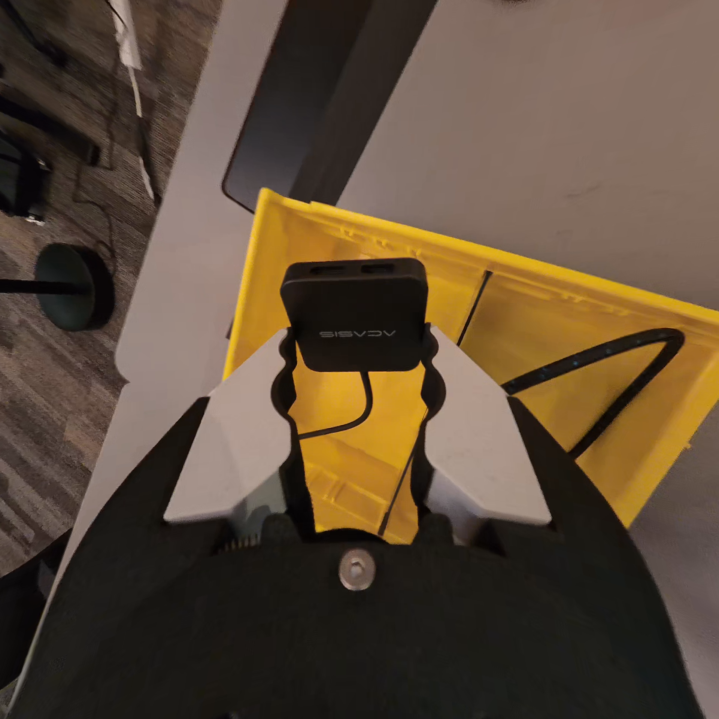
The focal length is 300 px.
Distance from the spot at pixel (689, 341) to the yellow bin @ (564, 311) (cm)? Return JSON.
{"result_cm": 6.9}
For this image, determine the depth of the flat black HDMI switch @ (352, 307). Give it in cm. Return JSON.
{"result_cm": 12.8}
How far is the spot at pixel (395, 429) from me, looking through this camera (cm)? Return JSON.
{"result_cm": 29.3}
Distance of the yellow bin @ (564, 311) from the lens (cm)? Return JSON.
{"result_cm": 22.9}
